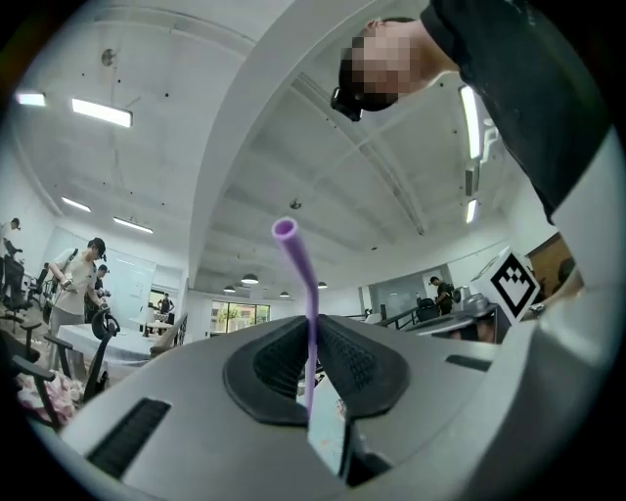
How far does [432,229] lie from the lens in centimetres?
429.1

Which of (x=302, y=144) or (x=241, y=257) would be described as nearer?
(x=302, y=144)

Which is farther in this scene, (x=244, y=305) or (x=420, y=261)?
(x=244, y=305)

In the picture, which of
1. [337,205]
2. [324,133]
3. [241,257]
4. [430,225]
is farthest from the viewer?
[241,257]

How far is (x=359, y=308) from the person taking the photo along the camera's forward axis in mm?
5500

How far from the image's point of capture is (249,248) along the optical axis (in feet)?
15.758

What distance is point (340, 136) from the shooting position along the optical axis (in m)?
1.922

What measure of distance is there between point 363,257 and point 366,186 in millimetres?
3516

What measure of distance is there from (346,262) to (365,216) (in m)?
2.809

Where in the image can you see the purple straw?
(312, 295)

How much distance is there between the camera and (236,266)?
593.3 cm

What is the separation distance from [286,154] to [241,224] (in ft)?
7.942

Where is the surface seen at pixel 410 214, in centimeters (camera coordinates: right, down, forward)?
(266.3, -87.5, 353.6)

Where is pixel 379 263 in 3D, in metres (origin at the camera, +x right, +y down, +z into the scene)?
(2.543, 0.639, 5.317)

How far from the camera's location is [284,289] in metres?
7.200

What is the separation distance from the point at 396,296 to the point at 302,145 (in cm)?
572.4

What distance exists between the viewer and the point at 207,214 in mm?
1344

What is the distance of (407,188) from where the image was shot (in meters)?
2.749
